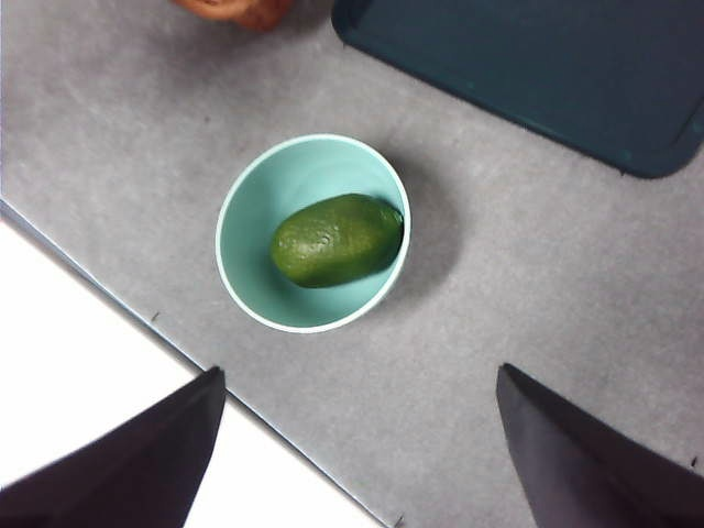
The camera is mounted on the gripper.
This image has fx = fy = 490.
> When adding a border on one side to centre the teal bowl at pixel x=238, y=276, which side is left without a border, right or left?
right
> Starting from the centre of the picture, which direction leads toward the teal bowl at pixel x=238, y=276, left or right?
left
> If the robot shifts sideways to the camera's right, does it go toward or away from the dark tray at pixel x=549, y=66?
toward
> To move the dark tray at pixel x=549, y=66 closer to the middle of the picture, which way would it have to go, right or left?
left
